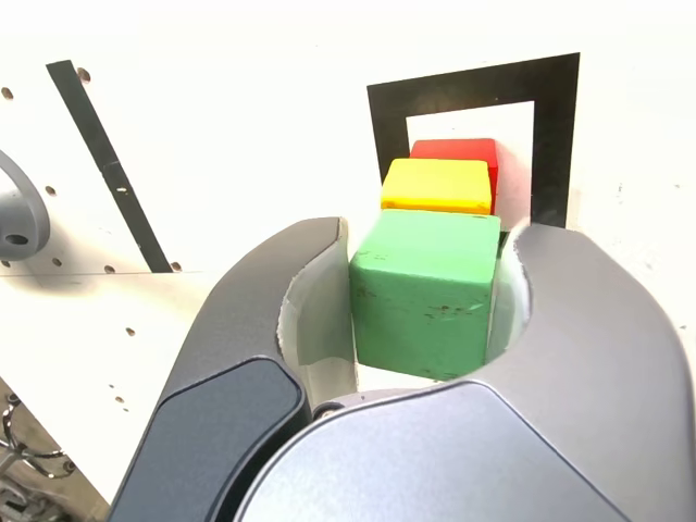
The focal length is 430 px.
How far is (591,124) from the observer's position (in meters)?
0.201

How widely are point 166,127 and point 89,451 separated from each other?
1.564 feet

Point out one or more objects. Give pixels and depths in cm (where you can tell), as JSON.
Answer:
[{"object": "straight black strip", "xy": [102, 164], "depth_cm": 28.2}, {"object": "yellow cube", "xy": [436, 187]}, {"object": "green cube", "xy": [422, 307], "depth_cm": 11.6}, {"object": "red cube", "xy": [463, 150], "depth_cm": 20.7}]

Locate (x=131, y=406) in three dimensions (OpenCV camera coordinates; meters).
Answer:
(-0.227, 0.154, 0.447)

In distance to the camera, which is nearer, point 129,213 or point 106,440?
point 129,213

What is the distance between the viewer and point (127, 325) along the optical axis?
37.2cm

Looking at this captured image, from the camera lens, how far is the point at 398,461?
5.3cm

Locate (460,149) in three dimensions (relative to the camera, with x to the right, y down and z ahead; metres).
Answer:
(0.057, -0.055, 0.208)

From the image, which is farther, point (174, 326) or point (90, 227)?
point (174, 326)

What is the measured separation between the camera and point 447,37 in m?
0.196

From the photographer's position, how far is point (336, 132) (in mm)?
233

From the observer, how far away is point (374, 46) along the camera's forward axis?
205 mm

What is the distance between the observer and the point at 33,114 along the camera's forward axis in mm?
274

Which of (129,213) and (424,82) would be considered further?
(129,213)

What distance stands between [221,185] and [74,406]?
375mm

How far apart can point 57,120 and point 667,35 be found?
0.335 meters

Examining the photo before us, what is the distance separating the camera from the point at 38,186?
0.307 m

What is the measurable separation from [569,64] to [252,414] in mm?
204
